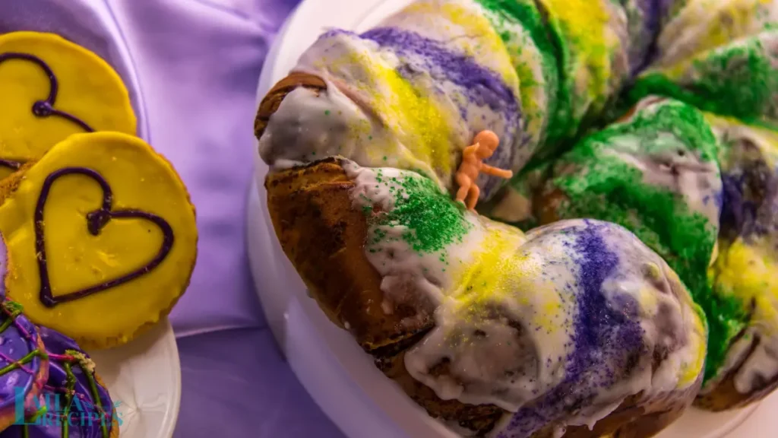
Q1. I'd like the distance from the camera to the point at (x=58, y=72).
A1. Around 35.9cm.

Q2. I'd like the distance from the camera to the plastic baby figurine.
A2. Around 32.4cm.

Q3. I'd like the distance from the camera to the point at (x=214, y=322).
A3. Around 39.4cm.

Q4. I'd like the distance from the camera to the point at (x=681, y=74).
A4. Around 38.9cm.

